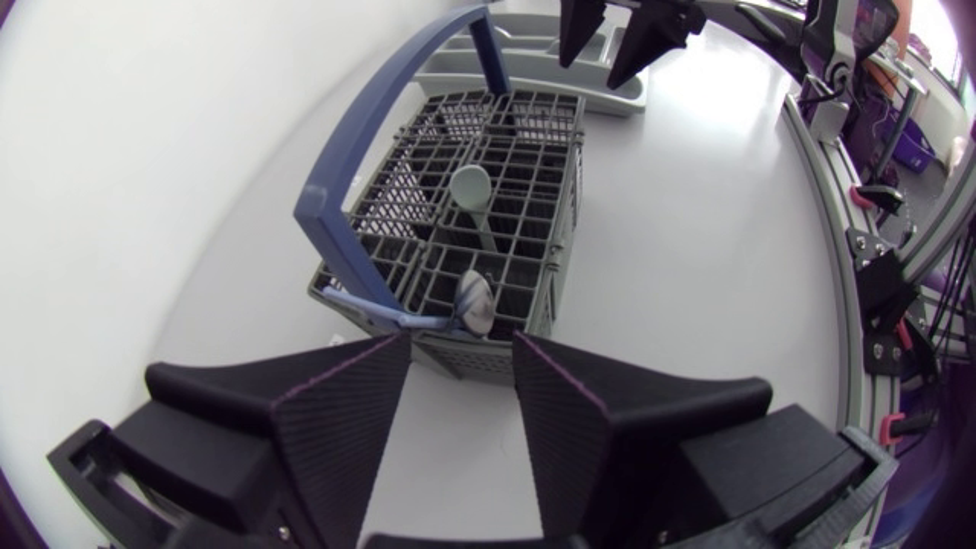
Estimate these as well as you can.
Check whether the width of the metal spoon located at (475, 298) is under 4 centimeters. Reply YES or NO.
YES
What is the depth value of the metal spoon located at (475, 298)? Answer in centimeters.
15.6 centimeters
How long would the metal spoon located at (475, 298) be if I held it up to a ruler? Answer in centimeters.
3.0 centimeters
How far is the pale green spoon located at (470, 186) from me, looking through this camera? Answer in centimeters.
20.2 centimeters
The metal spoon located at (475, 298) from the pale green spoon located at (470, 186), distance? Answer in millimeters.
75 millimeters
